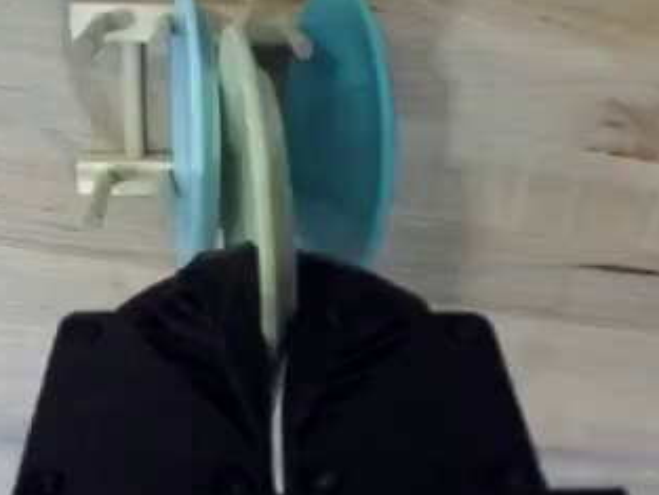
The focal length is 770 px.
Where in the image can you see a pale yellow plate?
[249, 161]

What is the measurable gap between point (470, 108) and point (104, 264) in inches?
7.44

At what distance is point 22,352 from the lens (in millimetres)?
374

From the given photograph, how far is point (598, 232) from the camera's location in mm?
403

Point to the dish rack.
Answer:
[137, 104]

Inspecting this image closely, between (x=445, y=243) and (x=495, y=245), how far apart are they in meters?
0.026

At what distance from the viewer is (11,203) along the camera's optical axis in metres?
0.345

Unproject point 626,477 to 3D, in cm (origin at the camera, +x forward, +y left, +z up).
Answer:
(47.0, -17.1, -13.3)

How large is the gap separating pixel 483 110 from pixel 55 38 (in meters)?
0.197

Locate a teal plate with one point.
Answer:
(342,106)

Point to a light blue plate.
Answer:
(190, 121)

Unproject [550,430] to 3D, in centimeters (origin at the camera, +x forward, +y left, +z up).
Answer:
(44.7, -12.2, -10.2)

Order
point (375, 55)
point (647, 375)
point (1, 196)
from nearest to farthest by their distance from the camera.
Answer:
point (375, 55)
point (1, 196)
point (647, 375)

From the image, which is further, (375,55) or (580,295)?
(580,295)

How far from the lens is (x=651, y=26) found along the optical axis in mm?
365

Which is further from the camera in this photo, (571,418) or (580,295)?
(571,418)

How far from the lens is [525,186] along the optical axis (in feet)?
1.265

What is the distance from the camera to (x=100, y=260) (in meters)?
0.363

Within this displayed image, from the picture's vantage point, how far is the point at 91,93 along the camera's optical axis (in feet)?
1.090

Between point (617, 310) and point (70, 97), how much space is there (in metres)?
0.299

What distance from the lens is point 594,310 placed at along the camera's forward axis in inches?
16.57
